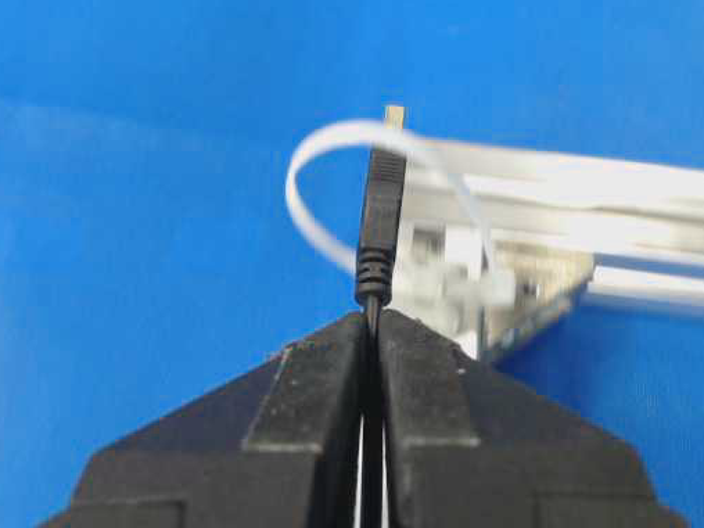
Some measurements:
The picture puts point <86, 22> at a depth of 299 mm.
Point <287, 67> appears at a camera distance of 286 mm.
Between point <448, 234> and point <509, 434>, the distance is 134 mm.
